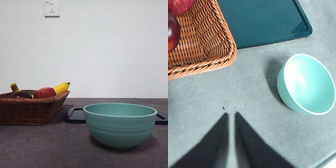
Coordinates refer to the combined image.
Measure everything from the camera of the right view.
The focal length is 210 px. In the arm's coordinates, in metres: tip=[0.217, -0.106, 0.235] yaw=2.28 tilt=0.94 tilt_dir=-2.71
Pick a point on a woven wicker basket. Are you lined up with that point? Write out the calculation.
Woven wicker basket: pixel (215, 37)
Where the gripper would land if lowered vertically: (180, 160)
Gap right in the image ≈ 0.028 m
Gap up in the image ≈ 0.192 m
Image right, in the arm's axes = (cos(yaw), sin(yaw)) = (cos(2.28), sin(2.28)) = (-0.651, 0.759)
Image up, in the arm's axes = (-sin(yaw), cos(yaw)) = (-0.759, -0.651)
Move = gap right · image right + gap up · image up = 0.028 · (-0.651, 0.759) + 0.192 · (-0.759, -0.651) = (-0.164, -0.104) m
Goal = tip + move = (0.217, -0.106) + (-0.164, -0.104) = (0.053, -0.210) m
Distance to move = √((-0.164)² + (-0.104)²) = 0.194 m
Lined up (within 0.02 m)? 0.194 ≥ 0.02, so no
